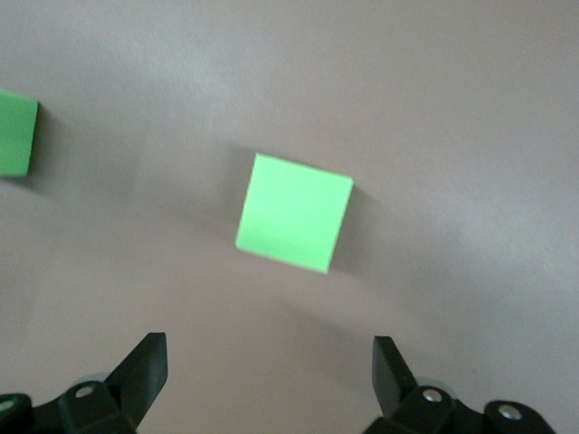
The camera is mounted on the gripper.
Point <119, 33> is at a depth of 265 mm.
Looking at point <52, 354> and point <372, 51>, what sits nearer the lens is point <372, 51>.
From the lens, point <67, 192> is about 287 mm away.
